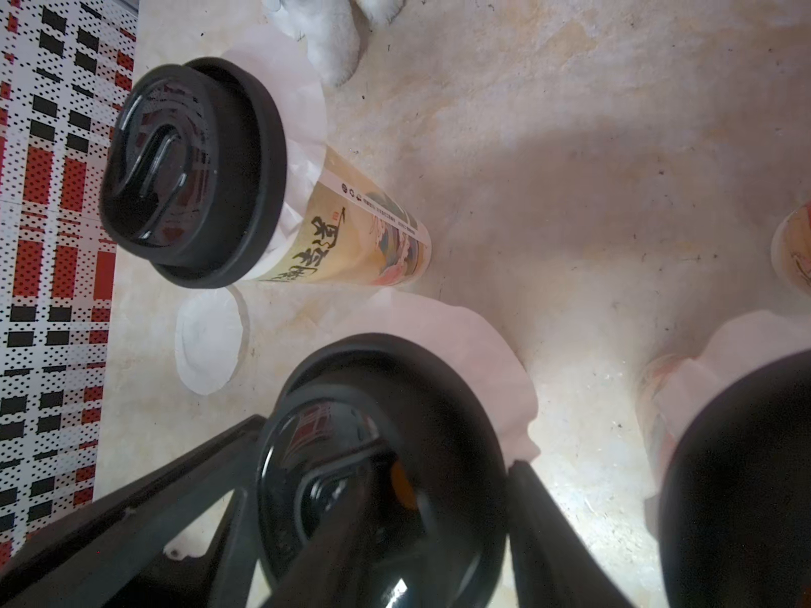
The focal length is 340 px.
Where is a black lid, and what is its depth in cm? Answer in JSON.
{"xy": [191, 195], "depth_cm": 12.3}
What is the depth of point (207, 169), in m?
0.119
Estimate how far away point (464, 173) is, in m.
0.283
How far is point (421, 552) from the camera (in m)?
0.083
